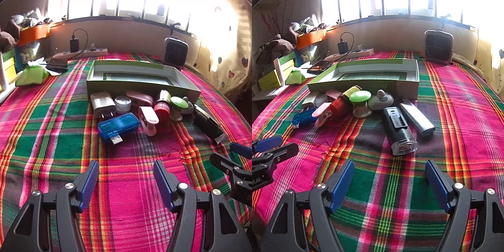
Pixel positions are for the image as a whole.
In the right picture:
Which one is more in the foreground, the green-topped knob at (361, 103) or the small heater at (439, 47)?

The green-topped knob.

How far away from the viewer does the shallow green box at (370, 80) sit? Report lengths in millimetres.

Maybe 205mm.

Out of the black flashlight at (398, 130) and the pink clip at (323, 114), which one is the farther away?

That would be the pink clip.

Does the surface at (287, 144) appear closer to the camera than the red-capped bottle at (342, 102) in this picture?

yes

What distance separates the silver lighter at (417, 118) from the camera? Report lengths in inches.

Maybe 6in.

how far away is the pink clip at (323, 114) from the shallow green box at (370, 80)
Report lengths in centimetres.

Best guess: 10cm.

